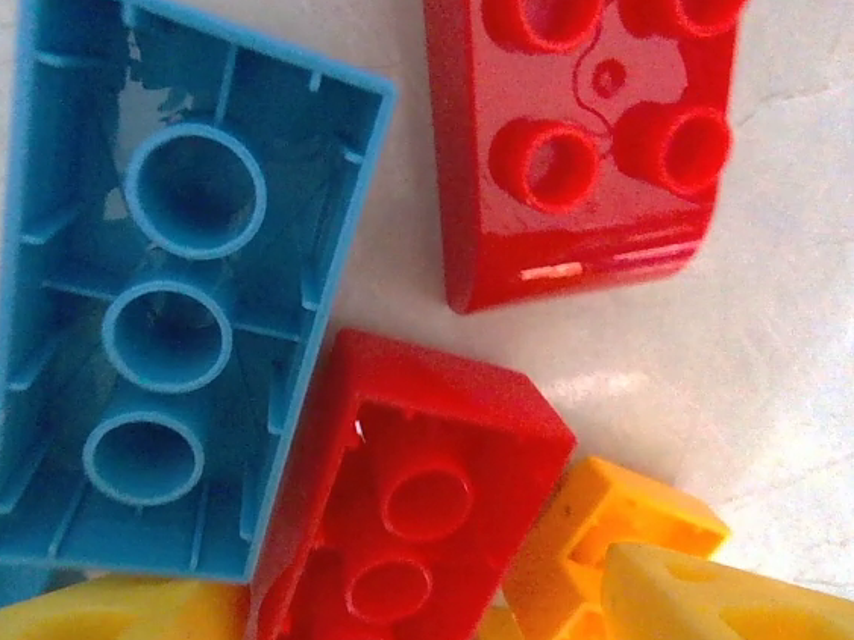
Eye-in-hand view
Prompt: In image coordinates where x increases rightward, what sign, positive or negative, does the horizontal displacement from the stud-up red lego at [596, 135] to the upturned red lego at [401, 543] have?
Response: negative

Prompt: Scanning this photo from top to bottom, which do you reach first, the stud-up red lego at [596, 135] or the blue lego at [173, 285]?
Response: the stud-up red lego

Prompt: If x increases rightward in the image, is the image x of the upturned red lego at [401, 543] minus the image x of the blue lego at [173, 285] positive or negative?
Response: positive

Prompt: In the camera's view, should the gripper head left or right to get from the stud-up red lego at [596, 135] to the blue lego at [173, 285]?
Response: left

